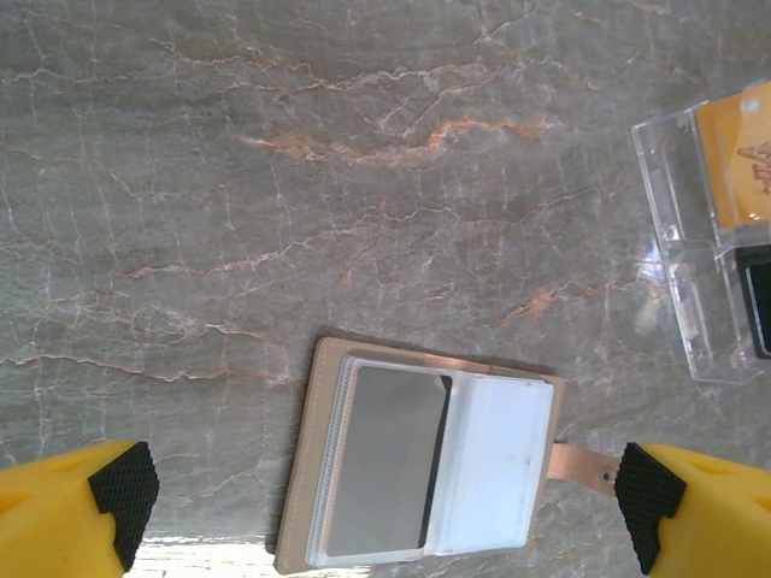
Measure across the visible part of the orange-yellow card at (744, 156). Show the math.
Real span ≈ 8.3 cm
Opposite edges: (732, 95), (758, 220)
Span in the image = sqrt((758 - 732)^2 + (220 - 95)^2) = 128 px
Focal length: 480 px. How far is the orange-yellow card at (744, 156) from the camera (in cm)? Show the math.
Distance from the camera = focal length * real span / span in the image = 480 * 8.3 / 128 = 31.1 cm
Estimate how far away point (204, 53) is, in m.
0.19
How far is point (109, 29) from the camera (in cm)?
17.3
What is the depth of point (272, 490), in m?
0.21
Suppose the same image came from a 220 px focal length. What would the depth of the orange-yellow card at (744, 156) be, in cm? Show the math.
Distance from the camera = focal length * real span / span in the image = 220 * 8.3 / 128 = 14.3 cm
